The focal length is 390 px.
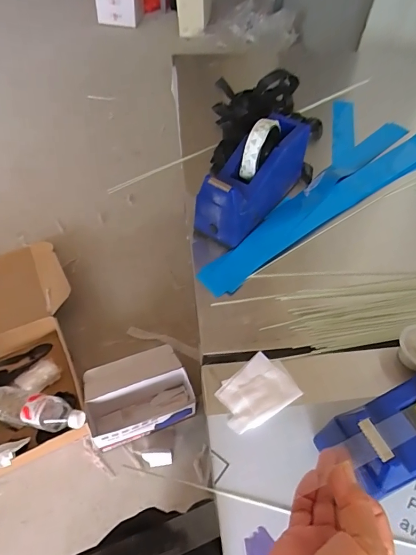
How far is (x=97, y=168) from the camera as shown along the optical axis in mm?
1265

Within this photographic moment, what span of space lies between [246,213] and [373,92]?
992 millimetres

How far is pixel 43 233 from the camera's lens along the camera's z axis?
116.8 centimetres

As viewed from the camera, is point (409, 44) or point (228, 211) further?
point (409, 44)

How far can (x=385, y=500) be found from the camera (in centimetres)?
35.4

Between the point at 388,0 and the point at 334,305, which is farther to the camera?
the point at 388,0

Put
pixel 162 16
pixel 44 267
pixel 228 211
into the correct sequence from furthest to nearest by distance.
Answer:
pixel 162 16 → pixel 44 267 → pixel 228 211

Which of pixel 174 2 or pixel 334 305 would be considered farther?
pixel 174 2

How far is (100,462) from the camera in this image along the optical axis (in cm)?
77.8

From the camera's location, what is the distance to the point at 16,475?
2.507 feet

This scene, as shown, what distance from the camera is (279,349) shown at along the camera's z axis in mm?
448

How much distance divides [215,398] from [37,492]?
21.85 inches

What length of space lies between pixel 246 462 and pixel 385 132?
623 millimetres

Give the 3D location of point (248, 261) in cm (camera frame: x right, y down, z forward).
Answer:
(5.5, -2.1, 51.7)

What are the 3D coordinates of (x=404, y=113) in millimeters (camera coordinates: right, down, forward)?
(636, -529, 1249)

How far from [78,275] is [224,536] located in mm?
844

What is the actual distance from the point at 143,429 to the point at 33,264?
0.576m

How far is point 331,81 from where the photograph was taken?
1.090 meters

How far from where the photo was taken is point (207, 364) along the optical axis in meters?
0.439

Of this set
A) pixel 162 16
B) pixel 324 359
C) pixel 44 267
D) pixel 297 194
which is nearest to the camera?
pixel 324 359

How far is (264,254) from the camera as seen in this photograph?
0.524 meters

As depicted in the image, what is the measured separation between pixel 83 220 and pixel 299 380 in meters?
0.935

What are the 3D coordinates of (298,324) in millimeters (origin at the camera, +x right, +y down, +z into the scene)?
(110, 57, 466)
